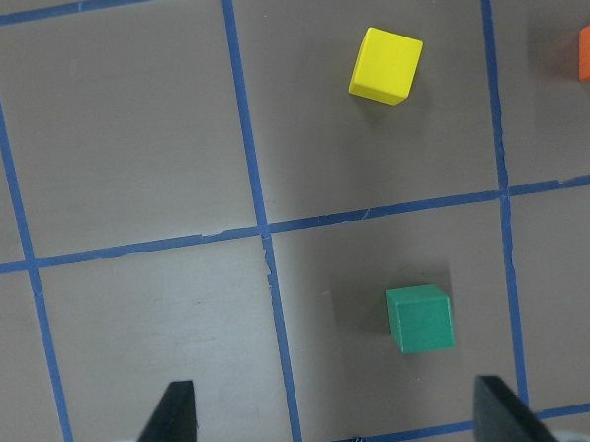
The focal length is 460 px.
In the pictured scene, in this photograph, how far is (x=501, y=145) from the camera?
0.448 m

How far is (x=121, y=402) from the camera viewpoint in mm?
474

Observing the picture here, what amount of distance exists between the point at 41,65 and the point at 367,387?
453 millimetres

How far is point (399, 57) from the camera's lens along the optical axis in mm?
392

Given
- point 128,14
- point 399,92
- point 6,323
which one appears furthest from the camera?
point 6,323

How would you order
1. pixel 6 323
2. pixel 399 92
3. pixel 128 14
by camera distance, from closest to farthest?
pixel 399 92, pixel 128 14, pixel 6 323

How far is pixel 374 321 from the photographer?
465 millimetres

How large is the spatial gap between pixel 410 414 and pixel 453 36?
0.381 metres

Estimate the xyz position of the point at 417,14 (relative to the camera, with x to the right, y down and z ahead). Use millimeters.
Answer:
(116, -196, 435)

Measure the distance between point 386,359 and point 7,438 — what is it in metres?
0.406

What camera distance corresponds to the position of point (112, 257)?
0.459 meters

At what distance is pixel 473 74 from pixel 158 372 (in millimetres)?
432

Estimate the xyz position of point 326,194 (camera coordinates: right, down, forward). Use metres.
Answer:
(0.031, -0.026, 0.453)

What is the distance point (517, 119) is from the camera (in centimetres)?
44.5

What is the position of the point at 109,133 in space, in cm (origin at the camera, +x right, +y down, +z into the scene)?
(-18.1, -8.5, 44.7)

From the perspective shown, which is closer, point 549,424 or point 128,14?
point 128,14

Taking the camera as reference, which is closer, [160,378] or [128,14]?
[128,14]

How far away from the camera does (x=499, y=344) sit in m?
0.468

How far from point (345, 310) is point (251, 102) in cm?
22.7

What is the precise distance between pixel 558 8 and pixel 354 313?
1.159 feet

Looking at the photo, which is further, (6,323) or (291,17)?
(6,323)

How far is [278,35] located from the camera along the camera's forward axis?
1.436ft

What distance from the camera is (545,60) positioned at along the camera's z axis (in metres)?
0.440
